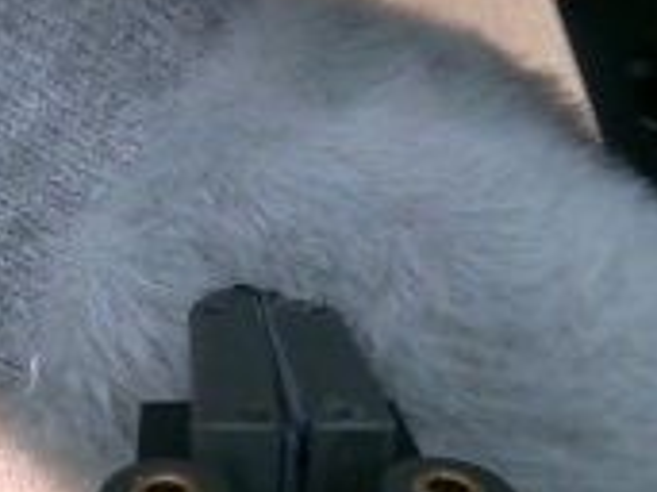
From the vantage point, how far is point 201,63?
0.419 ft

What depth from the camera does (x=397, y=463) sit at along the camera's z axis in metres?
0.073

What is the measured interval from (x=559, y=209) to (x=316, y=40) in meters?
0.043

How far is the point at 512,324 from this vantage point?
10.3 centimetres

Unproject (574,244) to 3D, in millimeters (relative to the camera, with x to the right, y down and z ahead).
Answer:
(31, 0, 115)

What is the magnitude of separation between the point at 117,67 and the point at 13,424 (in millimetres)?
58

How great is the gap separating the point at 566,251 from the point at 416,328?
28 mm

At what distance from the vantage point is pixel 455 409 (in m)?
0.096

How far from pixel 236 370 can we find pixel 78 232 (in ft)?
0.116

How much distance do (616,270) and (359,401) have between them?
0.164 feet

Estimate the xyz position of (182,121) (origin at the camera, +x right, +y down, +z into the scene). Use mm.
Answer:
(-21, -18, 118)

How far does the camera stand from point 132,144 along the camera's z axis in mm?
116

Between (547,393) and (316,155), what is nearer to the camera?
(547,393)

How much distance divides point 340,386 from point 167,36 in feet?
0.244

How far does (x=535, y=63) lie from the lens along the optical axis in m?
0.161

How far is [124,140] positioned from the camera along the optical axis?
0.381 feet

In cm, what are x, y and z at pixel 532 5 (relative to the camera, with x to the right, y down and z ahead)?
(3.7, -4.5, 16.8)

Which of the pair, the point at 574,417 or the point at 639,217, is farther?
the point at 639,217

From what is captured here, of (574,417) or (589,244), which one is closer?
(574,417)

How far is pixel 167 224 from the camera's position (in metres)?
0.104

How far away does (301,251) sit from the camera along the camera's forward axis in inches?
3.98
